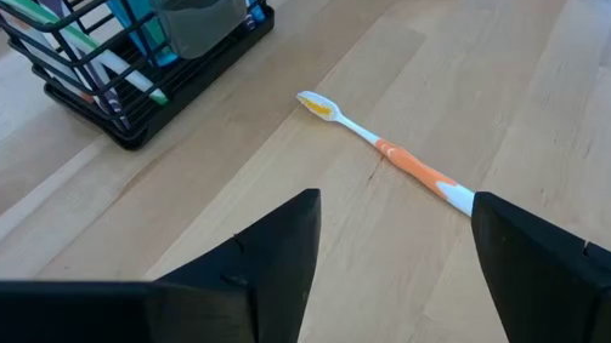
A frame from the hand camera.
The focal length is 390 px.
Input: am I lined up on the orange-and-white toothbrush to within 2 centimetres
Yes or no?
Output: No
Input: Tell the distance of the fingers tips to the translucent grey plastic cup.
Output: 18.5 centimetres
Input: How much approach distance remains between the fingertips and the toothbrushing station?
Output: 15.7 centimetres
